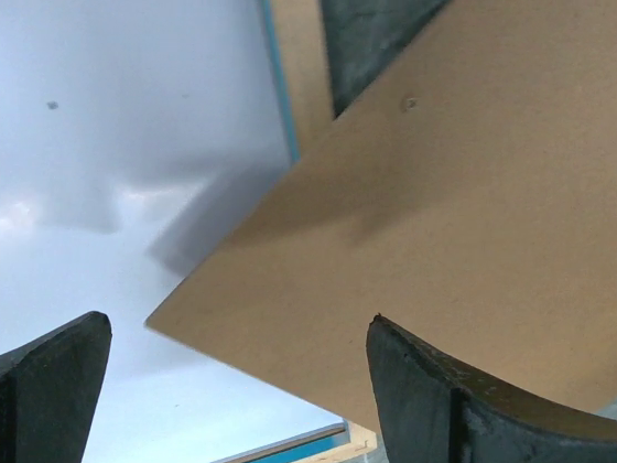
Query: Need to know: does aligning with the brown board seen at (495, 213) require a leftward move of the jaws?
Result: Nope
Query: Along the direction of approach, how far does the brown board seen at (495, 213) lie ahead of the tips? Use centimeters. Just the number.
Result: 6.1
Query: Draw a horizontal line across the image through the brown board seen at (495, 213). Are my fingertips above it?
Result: Nope
